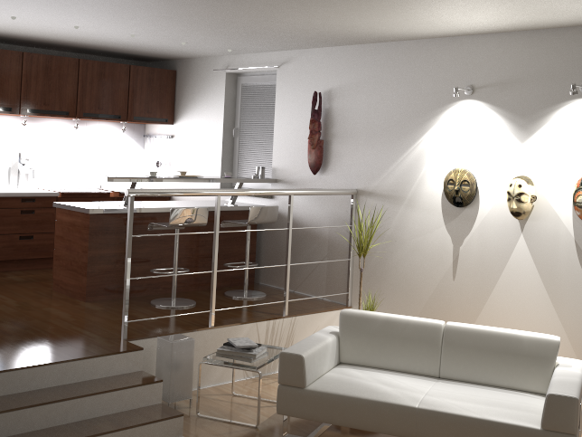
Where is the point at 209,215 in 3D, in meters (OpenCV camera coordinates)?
(-0.78, -0.03, 7.60)

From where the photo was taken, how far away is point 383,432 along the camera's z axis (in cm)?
480

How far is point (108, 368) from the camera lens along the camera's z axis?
529cm

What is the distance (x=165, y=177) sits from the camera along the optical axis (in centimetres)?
702

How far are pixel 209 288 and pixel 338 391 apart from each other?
2985mm

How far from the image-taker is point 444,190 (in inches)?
250

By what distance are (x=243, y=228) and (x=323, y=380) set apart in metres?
3.01

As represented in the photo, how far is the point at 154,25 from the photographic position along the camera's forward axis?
650 centimetres

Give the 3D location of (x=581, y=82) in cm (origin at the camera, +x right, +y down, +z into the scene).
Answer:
(204, -95, 546)

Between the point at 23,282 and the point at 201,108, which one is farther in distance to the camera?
the point at 201,108

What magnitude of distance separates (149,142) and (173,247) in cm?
255

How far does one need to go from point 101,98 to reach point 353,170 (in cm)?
312

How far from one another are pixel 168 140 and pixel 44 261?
78.3 inches

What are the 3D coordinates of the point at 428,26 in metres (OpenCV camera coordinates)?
(1.03, -1.44, 5.81)

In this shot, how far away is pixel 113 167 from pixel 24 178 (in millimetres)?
1203

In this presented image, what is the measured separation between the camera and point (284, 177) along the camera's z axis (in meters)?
7.81

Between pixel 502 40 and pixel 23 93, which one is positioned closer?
pixel 502 40

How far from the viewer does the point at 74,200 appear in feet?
27.9

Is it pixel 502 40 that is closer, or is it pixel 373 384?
pixel 373 384

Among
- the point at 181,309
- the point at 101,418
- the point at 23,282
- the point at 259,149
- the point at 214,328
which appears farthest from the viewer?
the point at 259,149

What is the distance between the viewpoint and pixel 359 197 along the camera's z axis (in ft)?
23.2

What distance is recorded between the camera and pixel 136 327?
19.7ft

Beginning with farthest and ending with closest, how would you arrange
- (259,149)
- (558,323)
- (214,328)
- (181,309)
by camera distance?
(259,149) → (181,309) → (214,328) → (558,323)
